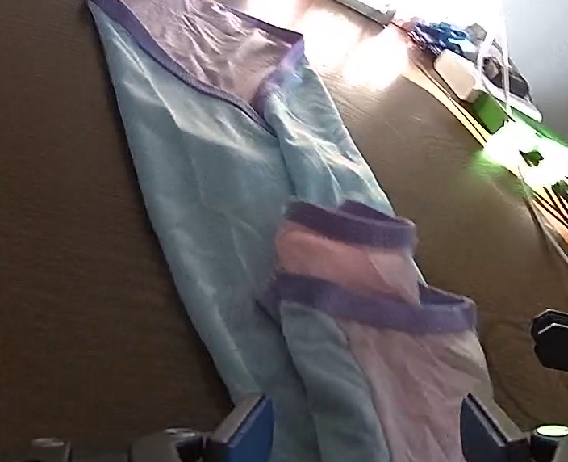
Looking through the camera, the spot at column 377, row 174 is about 39 centimeters away.
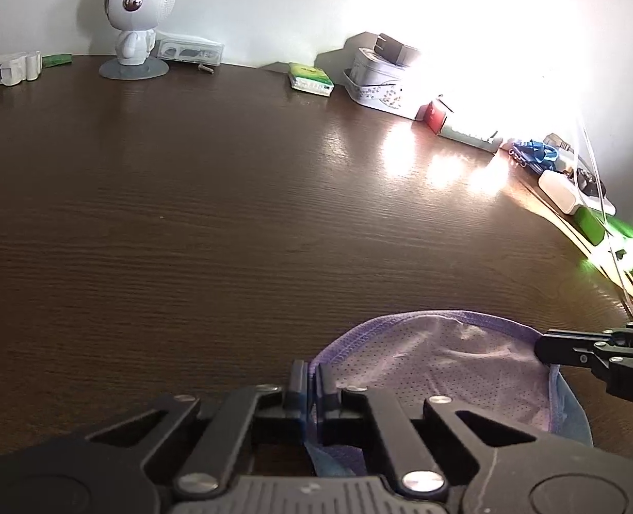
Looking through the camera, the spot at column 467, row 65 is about 50 centimeters away.
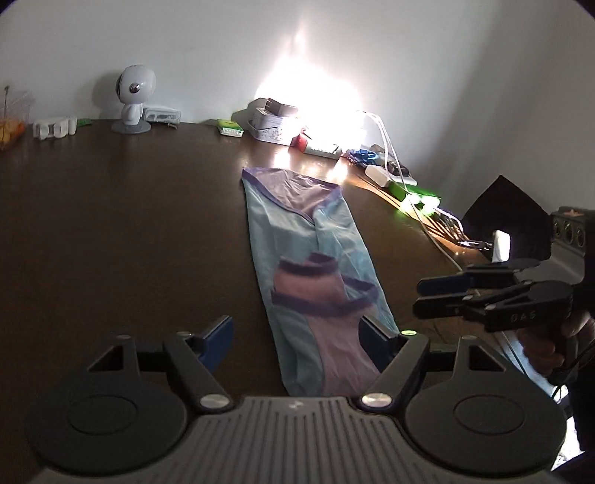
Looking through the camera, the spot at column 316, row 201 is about 44 centimeters away.
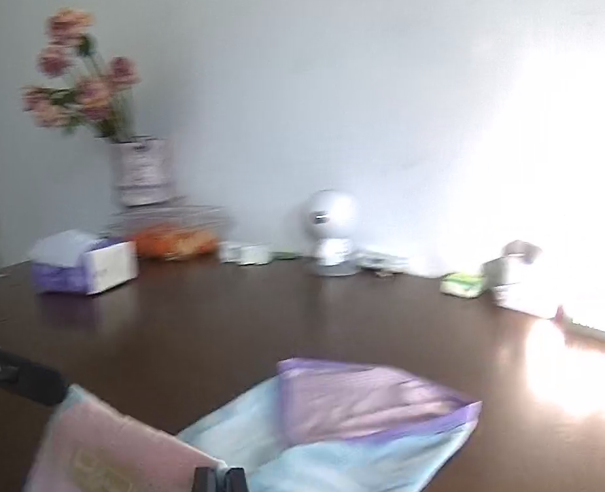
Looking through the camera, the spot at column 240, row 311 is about 60 centimeters away.
